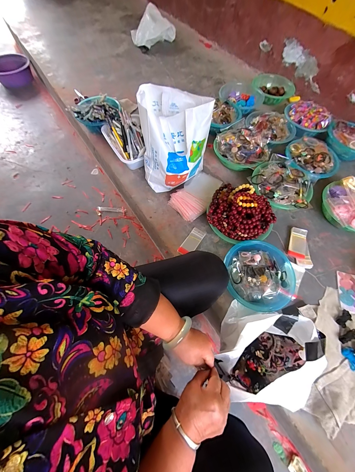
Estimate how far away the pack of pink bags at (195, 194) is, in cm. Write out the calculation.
Edges: (176, 212), (219, 179)
Physical size ≈ 21.5 cm
Size in the image = √((219 − 176)² + (212 − 179)²) = 54 px
Focal length ≈ 190 px
Depth = focal length × physical size ÷ size in the image = 190 × 21.5 ÷ 54 = 75.6 cm
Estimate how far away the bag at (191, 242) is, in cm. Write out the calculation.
Edges: (199, 229), (181, 254)
Physical size ≈ 11.7 cm
Size in the image = √((199 − 181)² + (254 − 229)²) = 31 px
Depth = focal length × physical size ÷ size in the image = 190 × 11.7 ÷ 31 = 71.7 cm
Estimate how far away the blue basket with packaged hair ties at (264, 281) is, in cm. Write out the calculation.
Edges: (262, 241), (261, 313)
Physical size ≈ 24.0 cm
Size in the image = √((262 − 261)² + (313 − 241)²) = 72 px
Depth = focal length × physical size ÷ size in the image = 190 × 24.0 ÷ 72 = 63.3 cm
